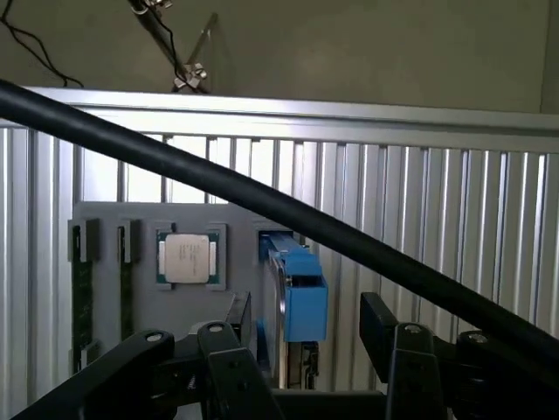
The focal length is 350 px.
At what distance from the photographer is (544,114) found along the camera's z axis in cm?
33.5

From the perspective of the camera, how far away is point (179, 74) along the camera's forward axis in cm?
68.4

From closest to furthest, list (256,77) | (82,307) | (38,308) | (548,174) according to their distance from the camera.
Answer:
(82,307) → (38,308) → (548,174) → (256,77)

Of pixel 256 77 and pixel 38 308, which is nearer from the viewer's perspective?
pixel 38 308

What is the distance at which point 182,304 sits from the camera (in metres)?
0.305

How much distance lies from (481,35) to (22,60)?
61.31 inches

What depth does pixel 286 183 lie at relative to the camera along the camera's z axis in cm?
31.9

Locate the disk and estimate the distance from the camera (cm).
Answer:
[299,274], 15.2 cm

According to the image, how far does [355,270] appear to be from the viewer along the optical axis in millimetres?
324

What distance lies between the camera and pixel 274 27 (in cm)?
115.9

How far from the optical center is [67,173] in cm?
30.7

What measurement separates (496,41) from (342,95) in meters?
0.583

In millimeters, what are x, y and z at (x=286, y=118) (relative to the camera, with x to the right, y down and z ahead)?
(6, -88, 319)

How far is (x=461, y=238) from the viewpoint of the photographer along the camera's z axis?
1.090ft

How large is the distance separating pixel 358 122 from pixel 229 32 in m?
1.004

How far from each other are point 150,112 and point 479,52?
1294mm

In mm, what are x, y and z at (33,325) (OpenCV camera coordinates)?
(-224, 102, 310)

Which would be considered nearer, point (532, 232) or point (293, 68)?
point (532, 232)
